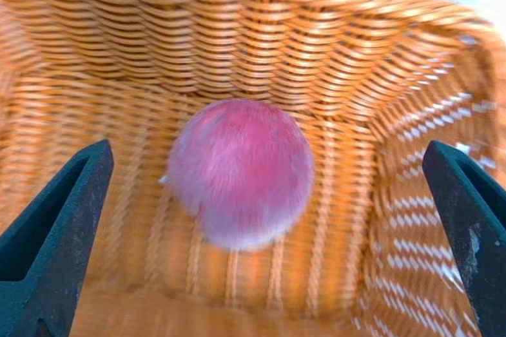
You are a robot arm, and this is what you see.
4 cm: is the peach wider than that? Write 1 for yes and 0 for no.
1

